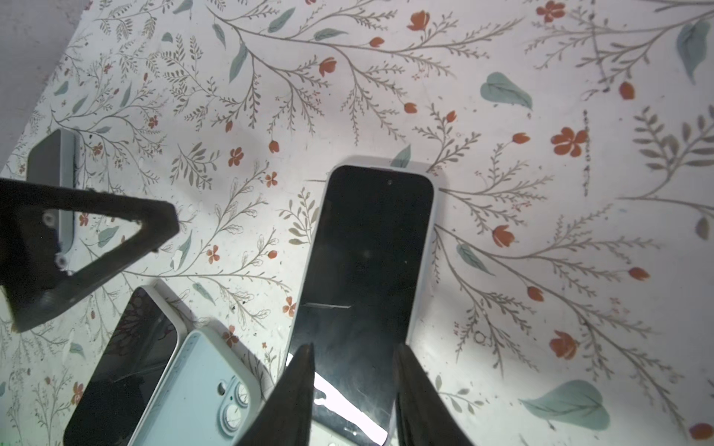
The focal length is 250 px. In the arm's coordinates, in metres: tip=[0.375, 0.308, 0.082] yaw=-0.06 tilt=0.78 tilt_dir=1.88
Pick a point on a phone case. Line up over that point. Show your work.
Phone case: at (204, 404)
Going straight down, the gripper lands at: (384, 332)
Offset right in the picture ≈ -0.139 m
Offset up in the picture ≈ -0.054 m
Picture right, in the arm's axes = (cos(yaw), sin(yaw)) = (cos(-0.06), sin(-0.06)) = (0.998, -0.060)
Picture up, in the arm's axes = (-sin(yaw), cos(yaw)) = (0.060, 0.998)
Move = offset right · picture right + offset up · picture up = -0.139 · (0.998, -0.060) + (-0.054) · (0.060, 0.998) = (-0.142, -0.046) m
Target = tip + move = (0.375, 0.308) + (-0.142, -0.046) = (0.233, 0.262) m
Length of the move = √((-0.142)² + (-0.046)²) = 0.149 m
Lined up to begin with (within 0.02 m)? 0.149 ≥ 0.02, so no
